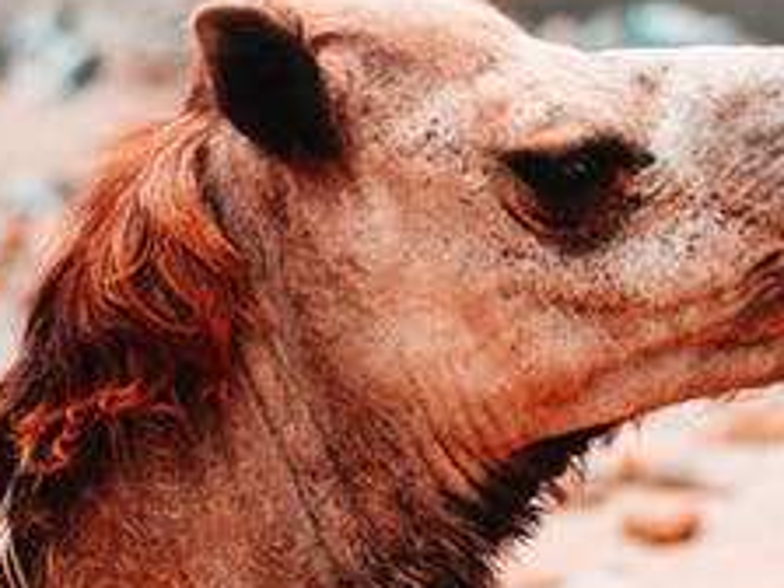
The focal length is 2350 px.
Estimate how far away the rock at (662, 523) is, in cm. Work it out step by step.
Opposite edges: (620, 529), (703, 524)
True size ≈ 26.7 cm
Size in the image = √((703 − 620)² + (529 − 524)²) = 83 px
Depth = focal length × true size / size in the image = 2350 × 26.7 / 83 = 756.0 cm
